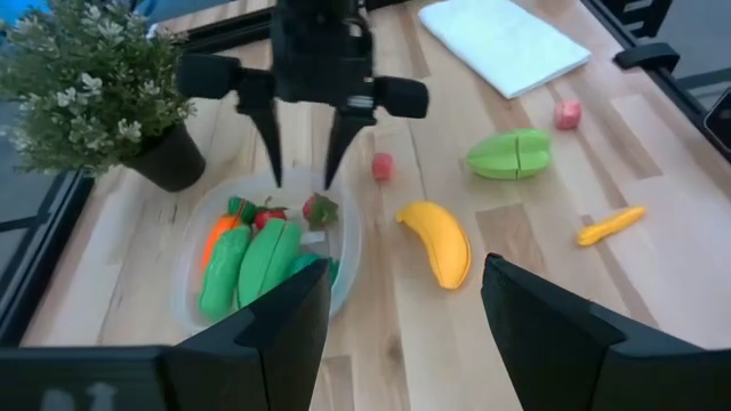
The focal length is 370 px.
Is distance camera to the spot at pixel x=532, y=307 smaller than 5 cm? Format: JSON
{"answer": false}

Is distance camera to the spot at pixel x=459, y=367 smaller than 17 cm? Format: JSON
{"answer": false}

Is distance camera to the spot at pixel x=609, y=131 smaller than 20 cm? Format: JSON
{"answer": false}

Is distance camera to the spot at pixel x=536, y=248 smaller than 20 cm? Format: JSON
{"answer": false}

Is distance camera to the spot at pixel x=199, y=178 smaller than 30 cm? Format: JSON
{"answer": false}

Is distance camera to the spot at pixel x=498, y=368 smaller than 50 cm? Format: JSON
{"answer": true}

